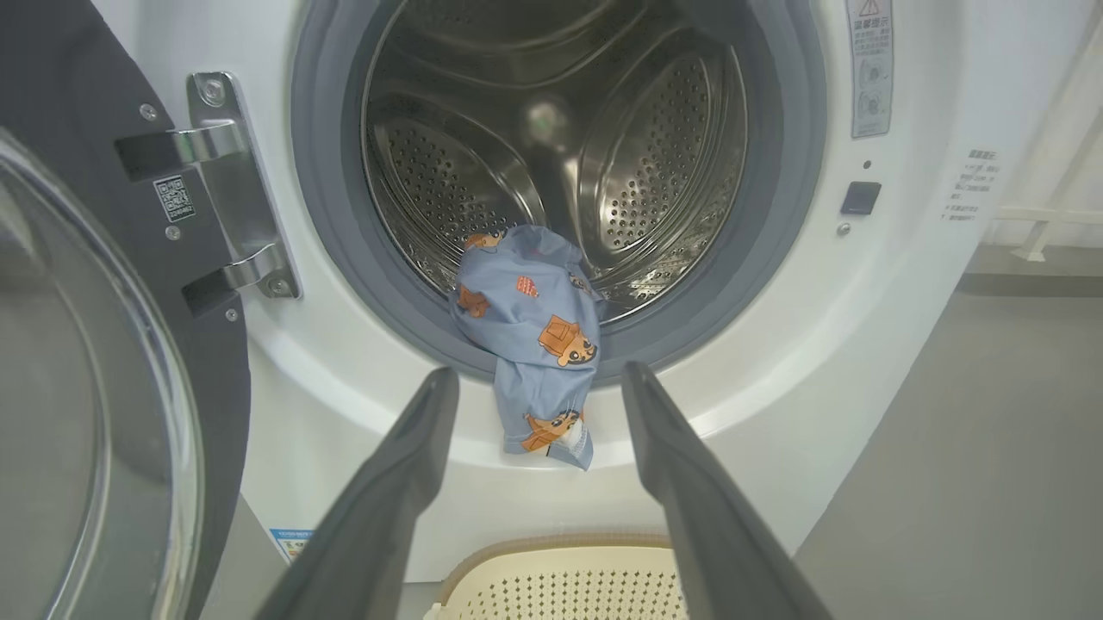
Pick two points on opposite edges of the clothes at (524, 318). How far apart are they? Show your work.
Physical size ~ 21.6 cm
Endpoints: (522, 453), (526, 224)
Size in the image = sqrt((526 - 522)**2 + (453 - 224)**2) = 229 px
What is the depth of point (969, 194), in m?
0.27
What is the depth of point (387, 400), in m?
0.35
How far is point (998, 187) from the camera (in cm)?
26.4
